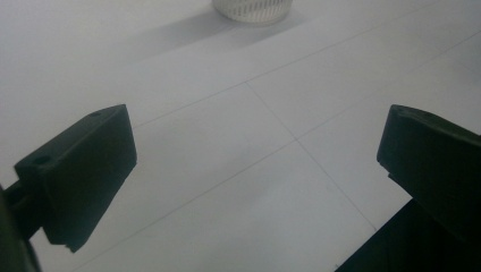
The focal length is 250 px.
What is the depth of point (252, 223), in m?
0.20
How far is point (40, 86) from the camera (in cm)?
25.6
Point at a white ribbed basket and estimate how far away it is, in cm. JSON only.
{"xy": [264, 14], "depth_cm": 34.2}
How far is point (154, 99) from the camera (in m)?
0.26
